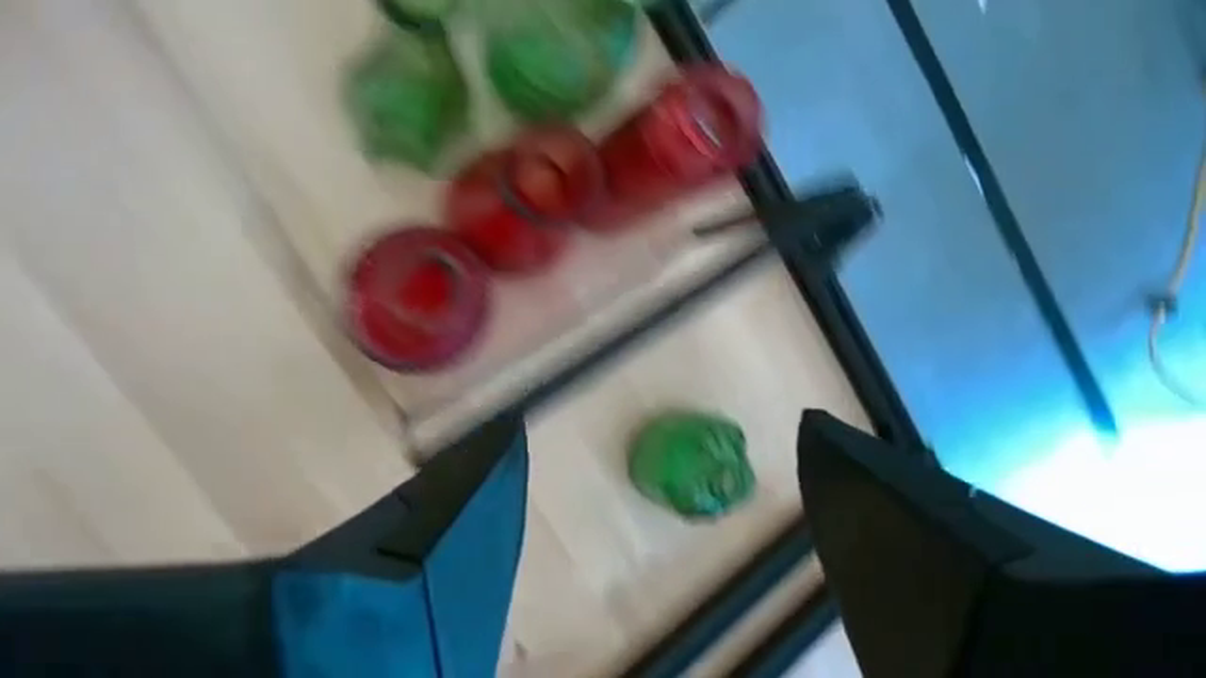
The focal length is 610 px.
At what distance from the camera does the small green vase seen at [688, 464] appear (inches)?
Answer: Maybe 14.4 inches.
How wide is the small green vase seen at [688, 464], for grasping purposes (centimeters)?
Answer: 8.0 centimeters
